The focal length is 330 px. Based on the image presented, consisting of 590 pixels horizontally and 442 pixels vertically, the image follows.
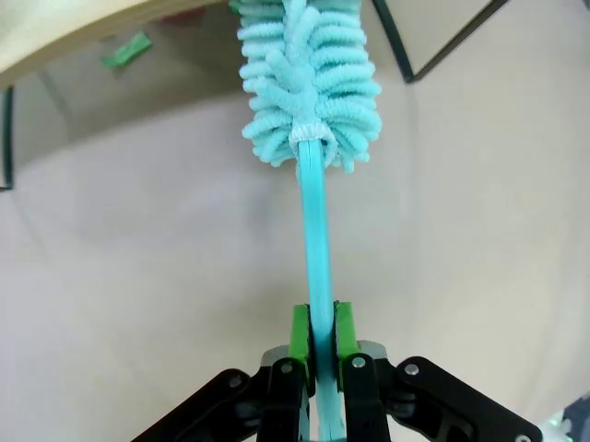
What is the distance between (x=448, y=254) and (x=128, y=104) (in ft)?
1.015

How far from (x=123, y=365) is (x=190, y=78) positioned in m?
0.258

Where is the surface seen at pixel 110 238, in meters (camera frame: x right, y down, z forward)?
(-0.158, 0.011, 0.251)

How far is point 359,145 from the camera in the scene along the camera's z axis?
0.149 metres

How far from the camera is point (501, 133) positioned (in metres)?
0.280

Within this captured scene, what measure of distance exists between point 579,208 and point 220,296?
0.402 m

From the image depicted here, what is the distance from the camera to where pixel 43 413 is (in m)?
0.245

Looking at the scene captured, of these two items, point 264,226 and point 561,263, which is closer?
point 264,226

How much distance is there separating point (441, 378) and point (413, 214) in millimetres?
194

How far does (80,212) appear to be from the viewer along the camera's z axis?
9.76 inches

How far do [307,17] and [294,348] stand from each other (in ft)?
0.456

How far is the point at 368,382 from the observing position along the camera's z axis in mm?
97

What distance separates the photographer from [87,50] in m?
0.244

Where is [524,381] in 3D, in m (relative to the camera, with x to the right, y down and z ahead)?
(0.259, 0.178, 0.291)

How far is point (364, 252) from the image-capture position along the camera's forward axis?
0.884 ft

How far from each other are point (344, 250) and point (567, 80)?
362 mm

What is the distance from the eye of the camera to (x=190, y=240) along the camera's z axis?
25.7cm

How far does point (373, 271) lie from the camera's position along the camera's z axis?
270 millimetres

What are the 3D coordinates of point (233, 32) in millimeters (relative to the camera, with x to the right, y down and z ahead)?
(-57, -170, 256)

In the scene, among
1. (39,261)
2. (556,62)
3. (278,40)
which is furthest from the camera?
(556,62)

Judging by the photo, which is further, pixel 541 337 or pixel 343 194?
pixel 541 337

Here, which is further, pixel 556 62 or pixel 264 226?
pixel 556 62

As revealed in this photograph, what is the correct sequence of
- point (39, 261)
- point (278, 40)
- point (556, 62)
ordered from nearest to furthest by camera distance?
point (278, 40)
point (39, 261)
point (556, 62)
